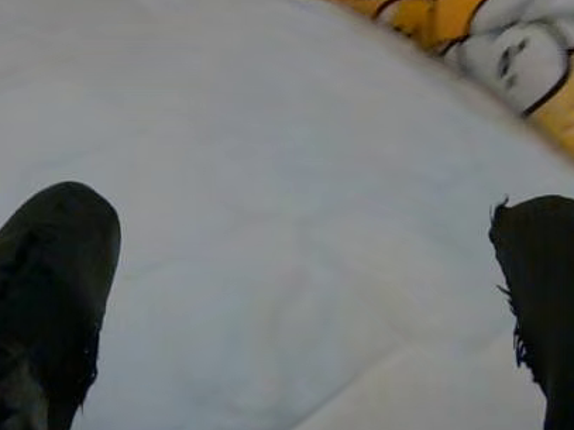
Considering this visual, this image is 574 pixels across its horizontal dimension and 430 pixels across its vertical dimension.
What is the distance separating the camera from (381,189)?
39.8 centimetres

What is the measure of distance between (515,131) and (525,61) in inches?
2.26

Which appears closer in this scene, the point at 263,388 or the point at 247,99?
the point at 263,388

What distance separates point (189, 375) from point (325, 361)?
7.0 centimetres

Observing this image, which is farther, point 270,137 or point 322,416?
point 270,137

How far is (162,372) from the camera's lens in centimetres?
29.7

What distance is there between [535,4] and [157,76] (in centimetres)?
32.0

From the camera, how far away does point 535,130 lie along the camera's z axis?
459mm

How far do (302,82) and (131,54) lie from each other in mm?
155

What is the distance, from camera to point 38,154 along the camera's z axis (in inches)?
15.32

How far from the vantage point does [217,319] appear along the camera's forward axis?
0.316m

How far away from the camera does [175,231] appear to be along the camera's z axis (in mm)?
352

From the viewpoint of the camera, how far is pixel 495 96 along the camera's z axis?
19.28 inches

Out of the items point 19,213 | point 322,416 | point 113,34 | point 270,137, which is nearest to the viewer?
point 19,213

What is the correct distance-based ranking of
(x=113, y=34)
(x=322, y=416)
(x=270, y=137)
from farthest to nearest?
(x=113, y=34), (x=270, y=137), (x=322, y=416)

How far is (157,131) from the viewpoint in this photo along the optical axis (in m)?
0.422

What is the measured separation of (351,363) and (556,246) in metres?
0.233

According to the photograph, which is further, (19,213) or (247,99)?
(247,99)

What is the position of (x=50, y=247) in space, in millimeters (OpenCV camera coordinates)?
(-32, 4, 77)

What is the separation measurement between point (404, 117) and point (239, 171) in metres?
0.152

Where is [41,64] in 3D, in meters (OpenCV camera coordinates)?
(-0.210, -0.128, 0.473)

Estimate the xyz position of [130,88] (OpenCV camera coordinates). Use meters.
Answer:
(-0.129, -0.104, 0.461)

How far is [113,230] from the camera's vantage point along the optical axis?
99mm
